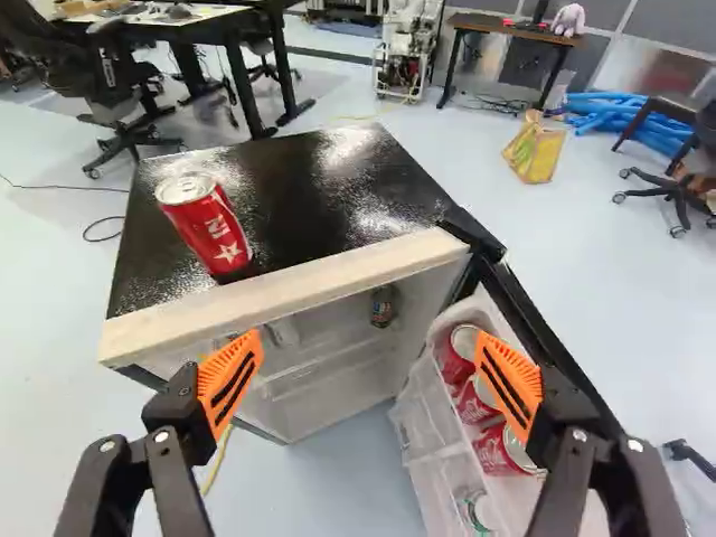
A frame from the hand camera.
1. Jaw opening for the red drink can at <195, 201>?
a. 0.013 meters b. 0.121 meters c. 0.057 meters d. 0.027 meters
c. 0.057 meters
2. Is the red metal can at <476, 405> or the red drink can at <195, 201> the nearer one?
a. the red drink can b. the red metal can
a. the red drink can
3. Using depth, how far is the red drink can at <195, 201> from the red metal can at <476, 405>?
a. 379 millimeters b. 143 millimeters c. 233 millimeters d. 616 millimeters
a. 379 millimeters
